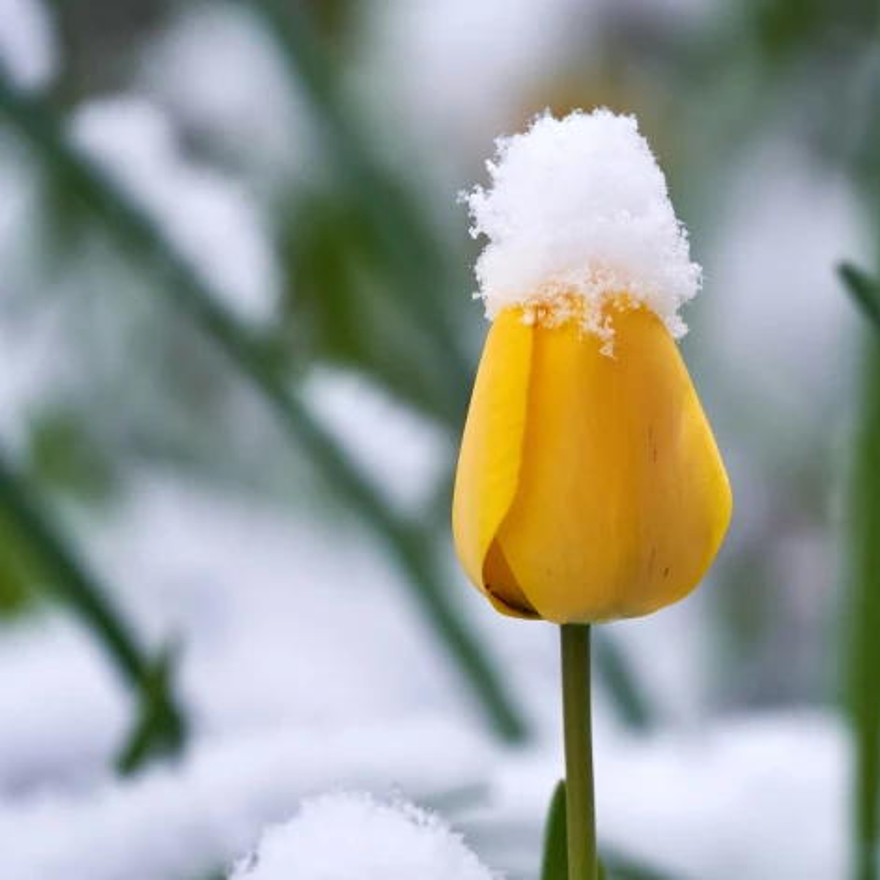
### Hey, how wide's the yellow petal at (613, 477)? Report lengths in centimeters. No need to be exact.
3

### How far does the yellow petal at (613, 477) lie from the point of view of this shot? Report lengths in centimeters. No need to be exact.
31

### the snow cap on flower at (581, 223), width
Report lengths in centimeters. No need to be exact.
4

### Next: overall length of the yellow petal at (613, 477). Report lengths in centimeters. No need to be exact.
5

